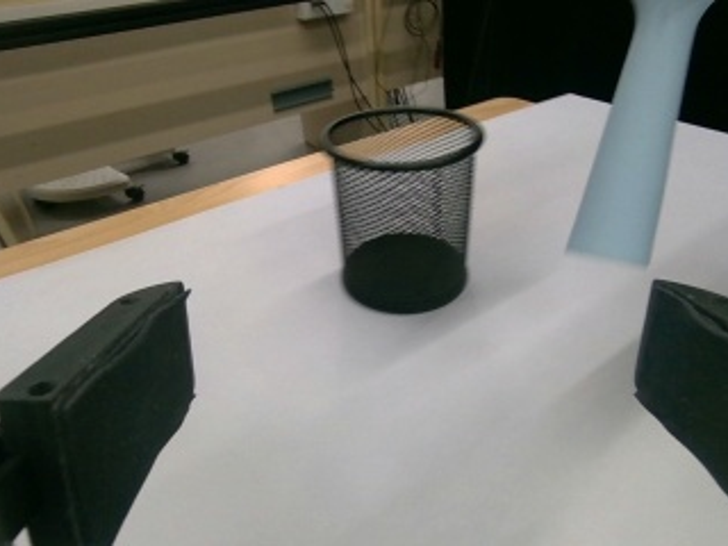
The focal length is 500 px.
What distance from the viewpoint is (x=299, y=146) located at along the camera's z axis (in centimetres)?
216.4

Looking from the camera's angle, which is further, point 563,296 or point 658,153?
point 563,296

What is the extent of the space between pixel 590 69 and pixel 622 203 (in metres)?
1.077

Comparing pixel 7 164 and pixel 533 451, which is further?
pixel 7 164

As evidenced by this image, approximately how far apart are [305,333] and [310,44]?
1.380m

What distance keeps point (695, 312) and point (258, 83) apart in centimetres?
150.9

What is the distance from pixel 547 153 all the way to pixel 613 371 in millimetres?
279

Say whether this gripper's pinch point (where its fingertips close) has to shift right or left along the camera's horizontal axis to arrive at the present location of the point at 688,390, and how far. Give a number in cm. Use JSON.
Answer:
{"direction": "right", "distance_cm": 4.7}

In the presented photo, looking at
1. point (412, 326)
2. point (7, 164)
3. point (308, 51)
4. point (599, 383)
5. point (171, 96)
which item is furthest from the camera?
point (308, 51)

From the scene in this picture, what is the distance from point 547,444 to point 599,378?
5.1 cm

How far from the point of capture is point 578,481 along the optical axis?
20.2cm

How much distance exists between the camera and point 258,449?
225mm

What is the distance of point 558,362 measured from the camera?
0.839 feet

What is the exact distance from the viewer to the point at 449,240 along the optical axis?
0.908 ft

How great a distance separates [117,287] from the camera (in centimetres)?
33.9

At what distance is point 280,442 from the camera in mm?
227

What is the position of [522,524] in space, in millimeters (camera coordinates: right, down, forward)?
(61, 97, 190)

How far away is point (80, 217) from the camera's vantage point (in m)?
1.739

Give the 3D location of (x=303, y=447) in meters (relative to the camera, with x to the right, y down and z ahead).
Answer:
(-0.028, 0.079, 0.225)

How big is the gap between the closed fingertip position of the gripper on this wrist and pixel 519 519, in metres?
0.129

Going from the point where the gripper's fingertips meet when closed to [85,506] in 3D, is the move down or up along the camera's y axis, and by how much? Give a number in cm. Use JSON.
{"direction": "down", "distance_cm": 2.2}

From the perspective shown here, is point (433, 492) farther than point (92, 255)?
No

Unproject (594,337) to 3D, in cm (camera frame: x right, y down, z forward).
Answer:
(12.6, 3.5, 26.9)

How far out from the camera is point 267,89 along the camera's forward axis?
1.462m

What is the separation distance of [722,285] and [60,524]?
0.347 meters

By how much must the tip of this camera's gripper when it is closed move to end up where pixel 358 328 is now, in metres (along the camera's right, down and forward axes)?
(-0.012, 0.025, 0.174)

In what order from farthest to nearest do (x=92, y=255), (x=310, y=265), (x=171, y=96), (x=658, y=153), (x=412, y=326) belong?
(x=171, y=96) > (x=92, y=255) > (x=310, y=265) > (x=412, y=326) > (x=658, y=153)
